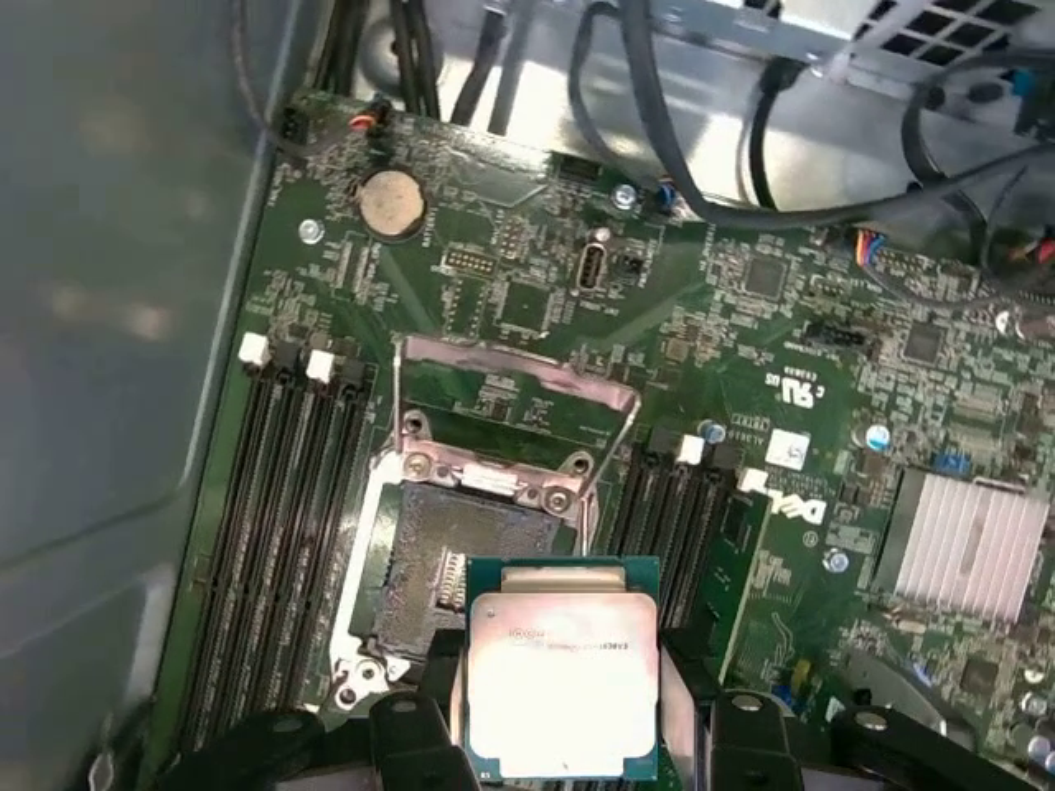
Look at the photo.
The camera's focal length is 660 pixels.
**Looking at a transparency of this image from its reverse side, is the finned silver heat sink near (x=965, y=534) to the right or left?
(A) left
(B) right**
A

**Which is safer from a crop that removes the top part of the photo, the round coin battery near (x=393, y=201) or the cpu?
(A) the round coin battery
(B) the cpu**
B

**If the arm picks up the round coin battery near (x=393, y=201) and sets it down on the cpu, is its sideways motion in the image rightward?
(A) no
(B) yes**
B

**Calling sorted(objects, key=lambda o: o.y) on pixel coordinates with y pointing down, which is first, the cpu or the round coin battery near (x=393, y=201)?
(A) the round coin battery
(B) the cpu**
A

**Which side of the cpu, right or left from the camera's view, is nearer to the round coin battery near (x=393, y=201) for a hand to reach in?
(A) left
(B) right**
A

